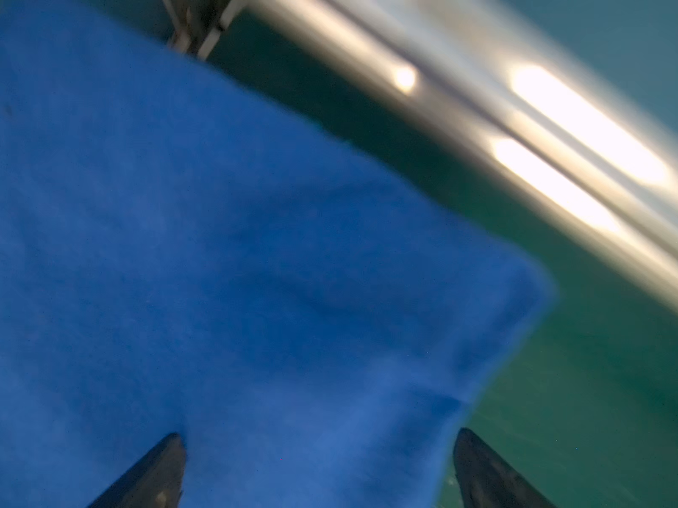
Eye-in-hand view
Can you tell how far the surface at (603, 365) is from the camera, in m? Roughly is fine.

Close to 0.20m.

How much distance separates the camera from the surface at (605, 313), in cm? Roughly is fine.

Roughly 20cm.

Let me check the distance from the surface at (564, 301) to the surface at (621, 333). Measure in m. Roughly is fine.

Roughly 0.05m.

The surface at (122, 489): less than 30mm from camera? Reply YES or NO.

NO

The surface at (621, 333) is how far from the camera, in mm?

About 206mm.

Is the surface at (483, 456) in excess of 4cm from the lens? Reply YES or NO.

YES

